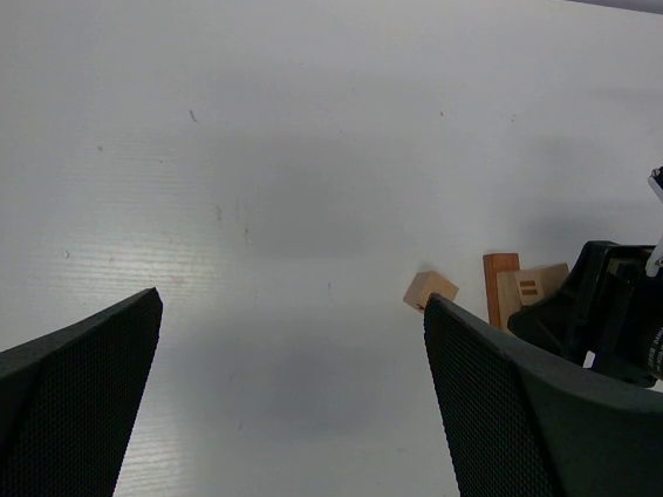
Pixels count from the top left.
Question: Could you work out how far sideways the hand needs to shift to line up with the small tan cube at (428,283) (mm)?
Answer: 107 mm right

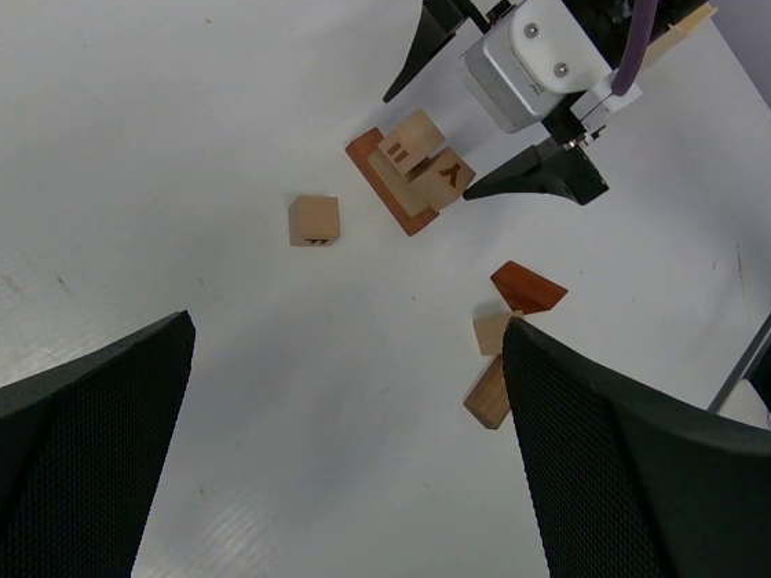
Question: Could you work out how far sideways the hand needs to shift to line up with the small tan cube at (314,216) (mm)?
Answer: 33 mm left

